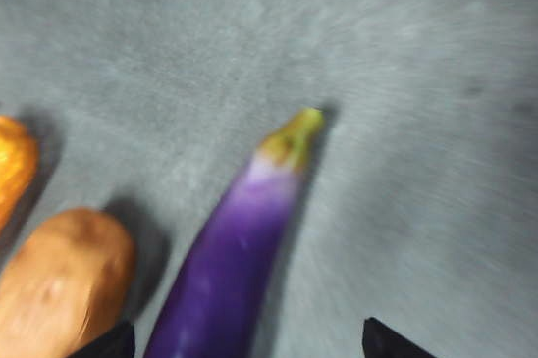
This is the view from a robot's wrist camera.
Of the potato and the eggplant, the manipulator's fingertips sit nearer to the eggplant.
